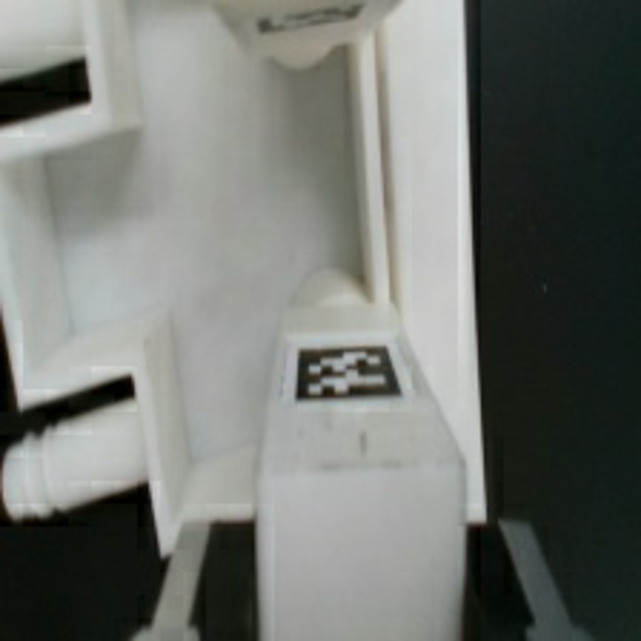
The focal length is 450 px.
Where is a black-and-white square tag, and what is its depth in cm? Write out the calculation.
Pixel: (336, 373)
Edge pixels: (299, 373), (393, 373)
Span in pixels = 393 - 299 = 94 px
Actual span ≈ 1.8 cm
Depth = focal length * actual span / span in pixels = 450 * 1.8 / 94 = 8.6 cm
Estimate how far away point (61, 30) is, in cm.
11.9
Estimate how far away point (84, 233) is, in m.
0.143
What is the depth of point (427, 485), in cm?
6.4
